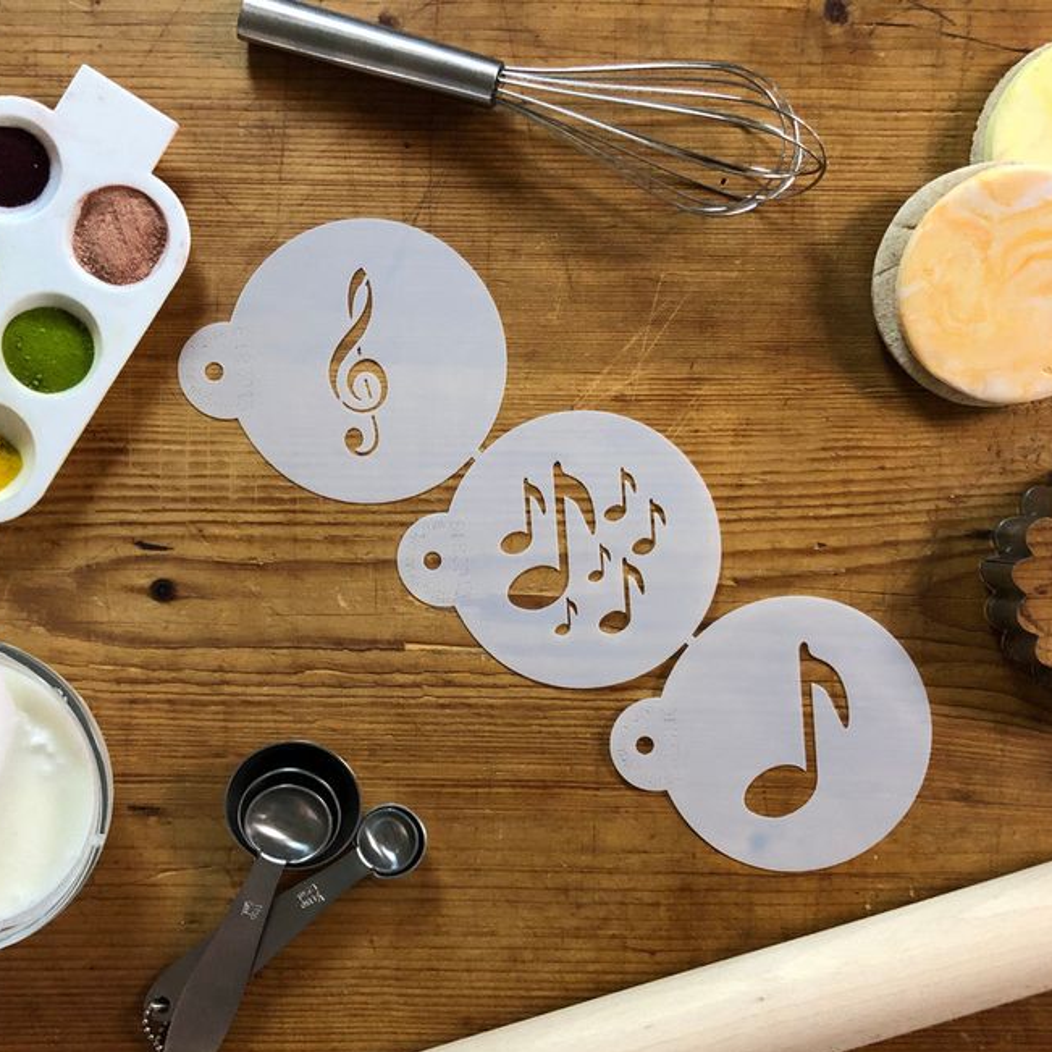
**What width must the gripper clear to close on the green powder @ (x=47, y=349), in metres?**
I'd put it at 0.030 metres.

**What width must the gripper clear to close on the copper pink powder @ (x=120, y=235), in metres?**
I'd put it at 0.031 metres.

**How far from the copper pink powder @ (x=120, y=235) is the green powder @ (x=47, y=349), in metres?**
approx 0.045 metres

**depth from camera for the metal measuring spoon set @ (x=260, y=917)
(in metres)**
Looks like 0.573 metres.

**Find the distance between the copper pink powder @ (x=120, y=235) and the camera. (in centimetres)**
That's 57.6 centimetres.

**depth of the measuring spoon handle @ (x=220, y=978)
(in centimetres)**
It's about 57.4 centimetres away.

